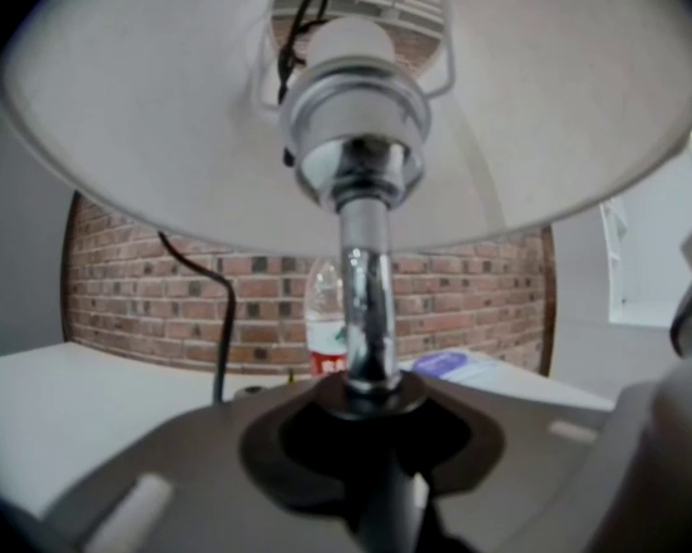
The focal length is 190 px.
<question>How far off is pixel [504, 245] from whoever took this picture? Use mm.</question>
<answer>561 mm</answer>
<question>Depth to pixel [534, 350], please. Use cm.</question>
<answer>56.2 cm</answer>
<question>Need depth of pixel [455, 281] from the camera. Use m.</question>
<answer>0.527 m</answer>
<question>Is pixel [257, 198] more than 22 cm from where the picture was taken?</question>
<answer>no</answer>
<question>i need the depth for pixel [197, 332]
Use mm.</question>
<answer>445 mm</answer>
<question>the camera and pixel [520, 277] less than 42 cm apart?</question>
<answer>no</answer>
